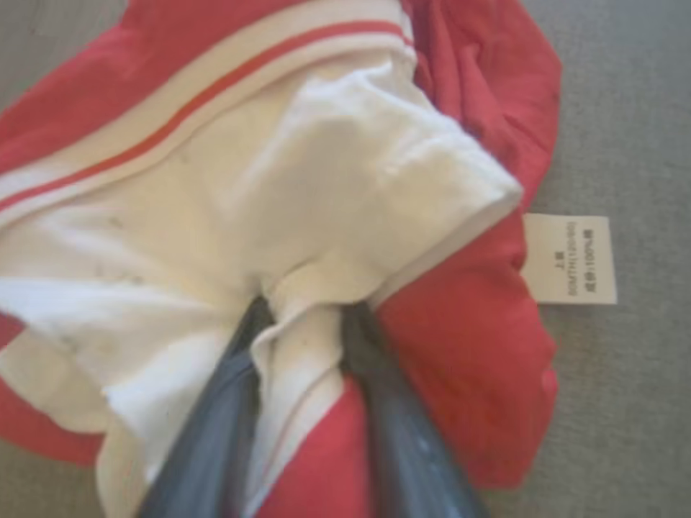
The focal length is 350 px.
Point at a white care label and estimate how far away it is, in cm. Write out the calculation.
Location: (568, 259)
Edge pixels: (569, 303), (571, 215)
Size in the image = √((571 - 569)² + (303 - 215)²) = 88 px
Physical size ≈ 2.6 cm
Distance = focal length × physical size / size in the image = 350 × 2.6 / 88 = 10.3 cm
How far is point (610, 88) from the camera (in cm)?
11.2
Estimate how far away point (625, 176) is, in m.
0.10
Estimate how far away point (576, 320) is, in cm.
9.8
